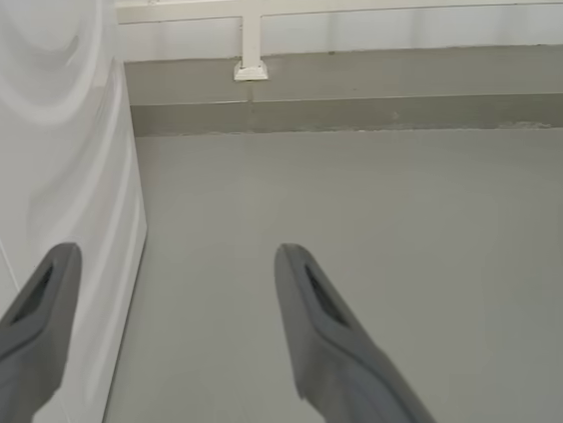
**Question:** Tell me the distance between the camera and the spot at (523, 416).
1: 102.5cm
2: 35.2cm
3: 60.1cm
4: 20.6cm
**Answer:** 3: 60.1cm

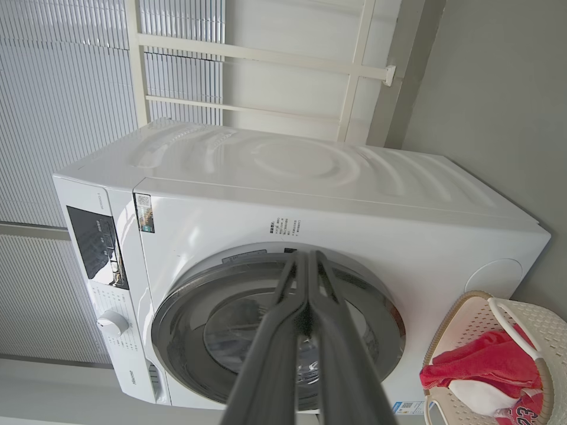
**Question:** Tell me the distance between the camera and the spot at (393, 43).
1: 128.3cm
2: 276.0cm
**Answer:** 1: 128.3cm

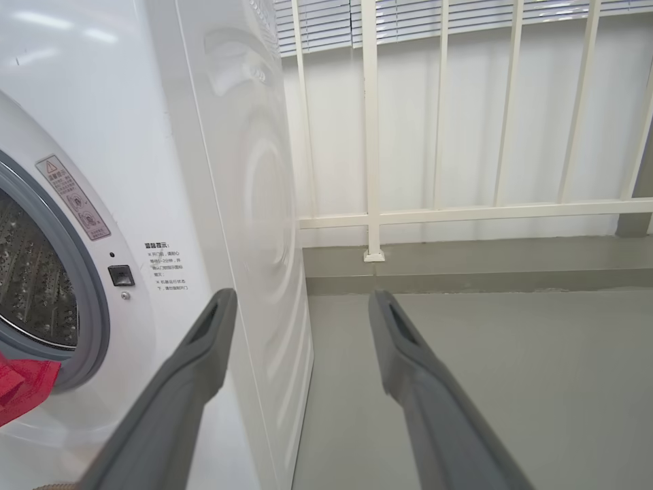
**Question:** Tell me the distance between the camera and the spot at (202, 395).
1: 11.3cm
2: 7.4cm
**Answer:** 2: 7.4cm

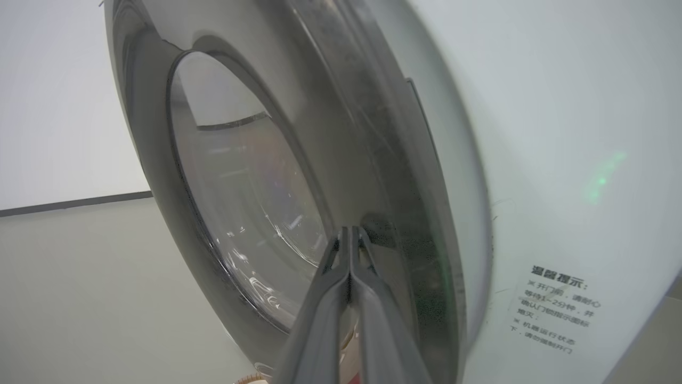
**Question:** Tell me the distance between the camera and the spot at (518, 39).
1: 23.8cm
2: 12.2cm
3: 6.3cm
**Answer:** 2: 12.2cm

